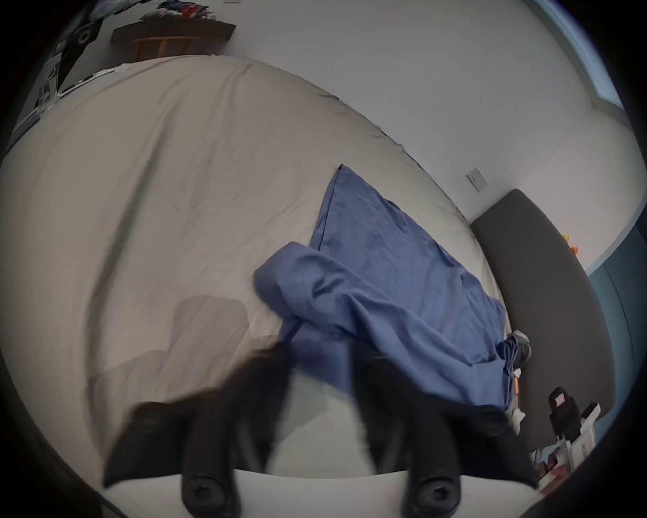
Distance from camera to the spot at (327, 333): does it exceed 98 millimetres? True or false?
True
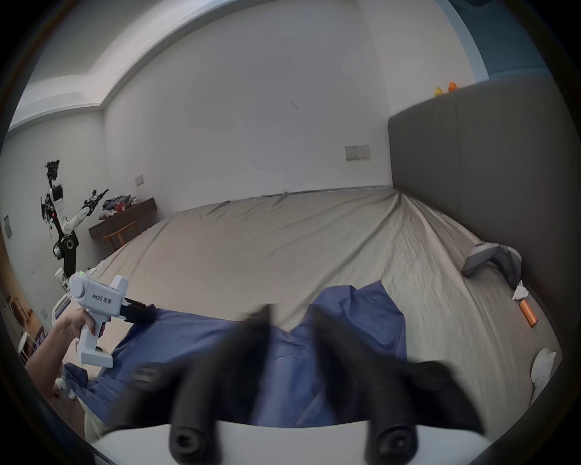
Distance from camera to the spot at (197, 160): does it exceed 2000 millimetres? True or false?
False
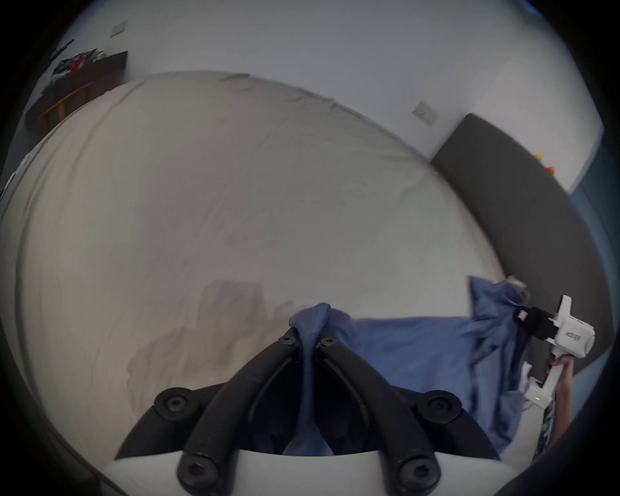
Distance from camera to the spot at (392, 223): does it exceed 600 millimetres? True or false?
False
